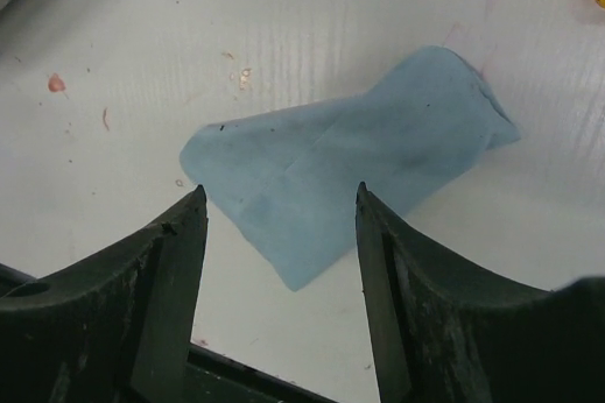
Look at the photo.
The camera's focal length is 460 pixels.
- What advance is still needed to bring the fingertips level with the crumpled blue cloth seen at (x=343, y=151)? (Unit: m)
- 0.037m.
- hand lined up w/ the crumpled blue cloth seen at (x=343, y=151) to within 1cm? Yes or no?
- No.
